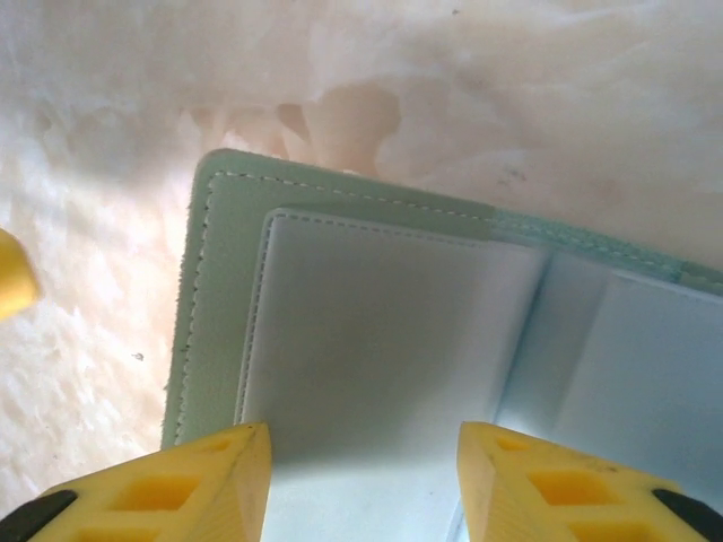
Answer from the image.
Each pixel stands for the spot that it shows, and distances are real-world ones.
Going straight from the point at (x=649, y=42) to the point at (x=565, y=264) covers 4.7 centimetres.
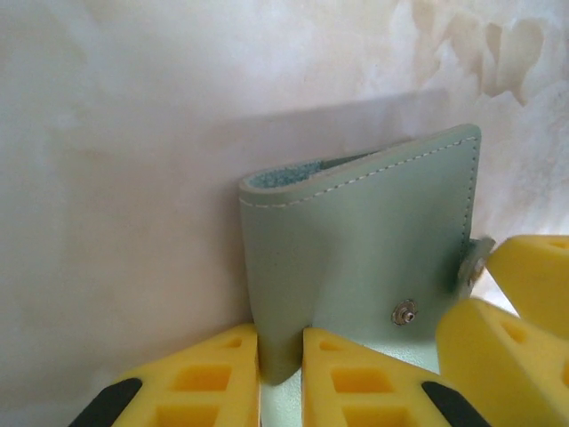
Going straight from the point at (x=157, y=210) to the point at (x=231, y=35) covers 3.7 centimetres.
